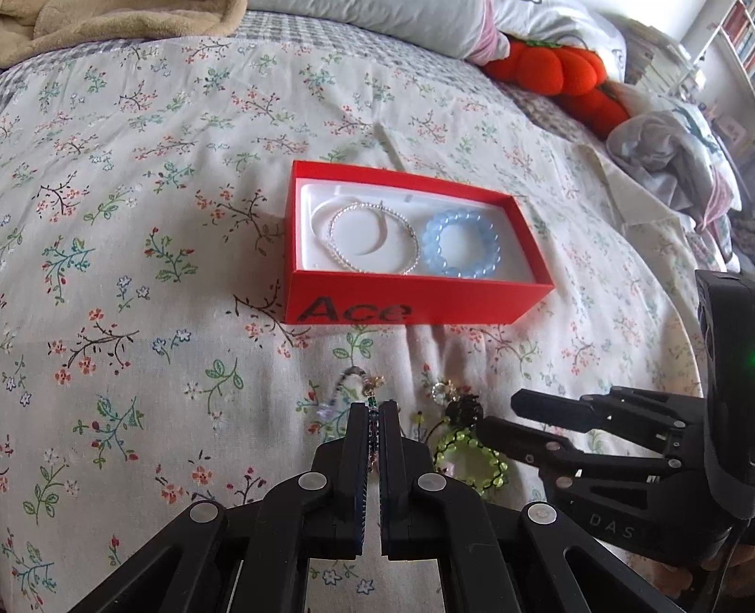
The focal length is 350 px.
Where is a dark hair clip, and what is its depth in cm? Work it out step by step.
Position in the image: (465, 408)
Edge pixels: (448, 420), (480, 403)
Apparent size = sqrt((480 - 448)**2 + (420 - 403)**2) = 36 px
Actual size ~ 2.3 cm
Distance = focal length * actual size / apparent size = 350 * 2.3 / 36 = 22.4 cm
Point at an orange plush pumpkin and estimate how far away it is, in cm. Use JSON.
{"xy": [552, 62], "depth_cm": 59.0}
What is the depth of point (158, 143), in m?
0.249
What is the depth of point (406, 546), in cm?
6.5
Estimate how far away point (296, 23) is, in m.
0.442
